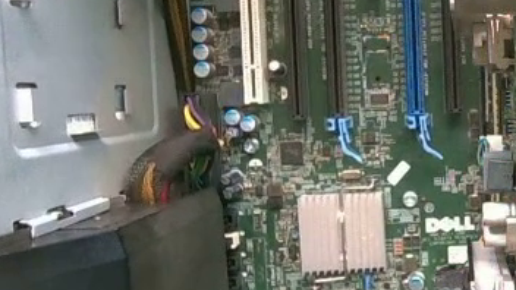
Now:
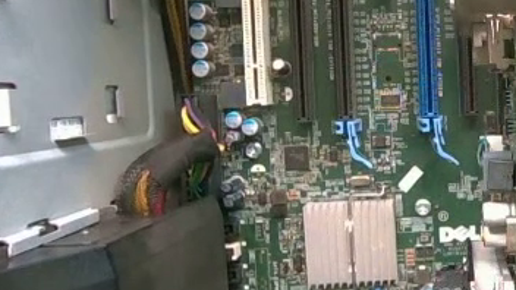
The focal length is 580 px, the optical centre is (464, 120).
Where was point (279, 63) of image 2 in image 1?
[275, 64]
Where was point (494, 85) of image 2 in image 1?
[478, 85]
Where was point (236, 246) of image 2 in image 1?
[235, 236]
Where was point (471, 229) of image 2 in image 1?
[455, 220]
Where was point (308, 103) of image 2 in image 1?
[302, 101]
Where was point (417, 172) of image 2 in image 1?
[404, 166]
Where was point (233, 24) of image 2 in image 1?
[232, 27]
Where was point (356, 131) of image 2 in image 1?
[347, 127]
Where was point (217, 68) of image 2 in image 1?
[217, 68]
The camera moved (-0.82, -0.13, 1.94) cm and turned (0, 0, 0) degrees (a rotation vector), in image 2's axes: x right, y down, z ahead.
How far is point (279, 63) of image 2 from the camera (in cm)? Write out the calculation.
In image 1: (275, 64)
Lens distortion: small
With the camera's turn undone = (275, 64) rotated by (0, 0, 0) degrees = (275, 64)
Shift in x = 275 - 279 = -4 px, too small to triangulate
Estimated depth ≈ 27.3 cm
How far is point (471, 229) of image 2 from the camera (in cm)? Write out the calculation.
In image 1: (455, 220)
Lens distortion: small
With the camera's turn undone = (455, 220) rotated by (0, 0, 0) degrees = (455, 220)
Shift in x = 455 - 471 = -16 px
Pixels from centre = 455 - 464 = -9 px
Depth = (focal length × move right - pixels from centre × move ahead) / shift = (580 × (-0.82) - (-9) × 1.94) / (-16) = (-475.6 - (-17.46)) / (-16) = -458.14 / (-16) = 28.6 cm
